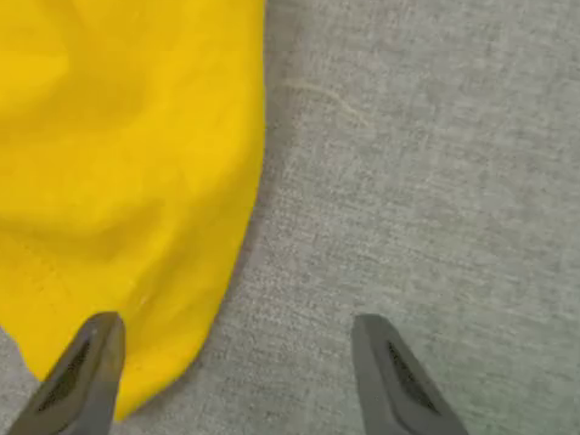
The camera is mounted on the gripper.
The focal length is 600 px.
### what depth is the garment at (13, 61) at
about 13.6cm

### Tell me which of the spot at (382, 260) and the spot at (60, 389) sits nearer to the lens.
the spot at (60, 389)

### How far is the spot at (361, 255) from me, looking through this camera?
about 13.1cm

### Distance of the spot at (326, 148) from the lens?
about 13.7cm

### The spot at (472, 46) is how far from the camera?
about 13.9cm

